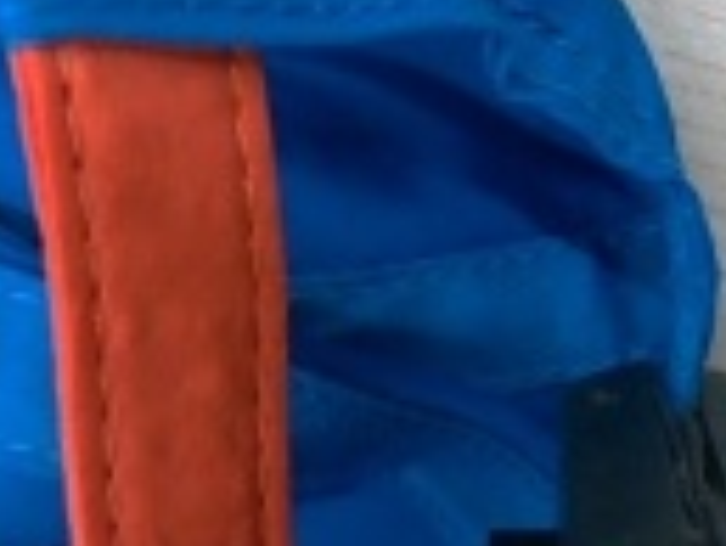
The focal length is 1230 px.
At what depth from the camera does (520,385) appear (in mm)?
95

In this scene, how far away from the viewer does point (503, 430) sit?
0.096 meters

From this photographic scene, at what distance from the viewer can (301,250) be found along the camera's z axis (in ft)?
0.308

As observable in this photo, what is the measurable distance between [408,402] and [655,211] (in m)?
0.025

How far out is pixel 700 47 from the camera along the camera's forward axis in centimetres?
10.5

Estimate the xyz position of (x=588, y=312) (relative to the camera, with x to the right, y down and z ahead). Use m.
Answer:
(0.017, 0.003, 0.093)

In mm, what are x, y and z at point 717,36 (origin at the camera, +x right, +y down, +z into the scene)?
(31, -21, 105)

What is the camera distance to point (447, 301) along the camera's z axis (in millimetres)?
94

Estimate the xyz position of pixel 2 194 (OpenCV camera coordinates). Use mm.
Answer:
(-29, -6, 108)

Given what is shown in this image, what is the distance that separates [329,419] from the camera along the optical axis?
0.320 feet

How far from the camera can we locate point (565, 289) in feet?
0.306

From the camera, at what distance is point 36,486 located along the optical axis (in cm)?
11.1

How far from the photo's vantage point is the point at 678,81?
10.1 cm
